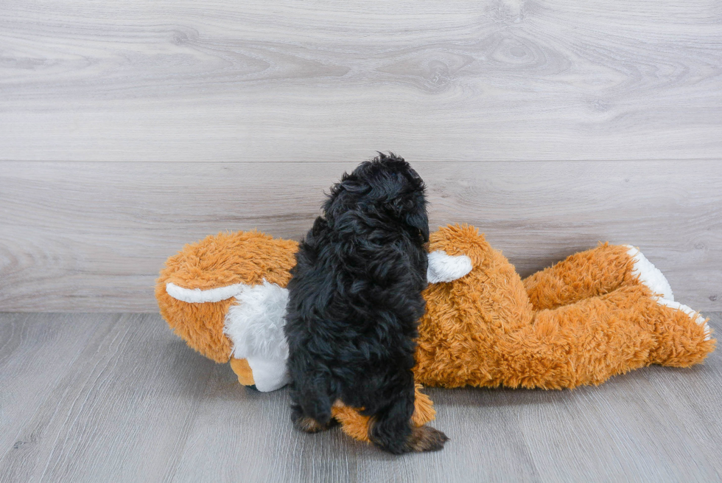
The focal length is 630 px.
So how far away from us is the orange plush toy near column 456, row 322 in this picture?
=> ~24.3 inches
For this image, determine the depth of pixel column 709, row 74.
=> ~27.1 inches
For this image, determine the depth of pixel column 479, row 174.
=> ~28.0 inches
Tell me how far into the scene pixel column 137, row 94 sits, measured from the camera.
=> ~27.5 inches
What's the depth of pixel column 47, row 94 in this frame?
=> ~27.8 inches
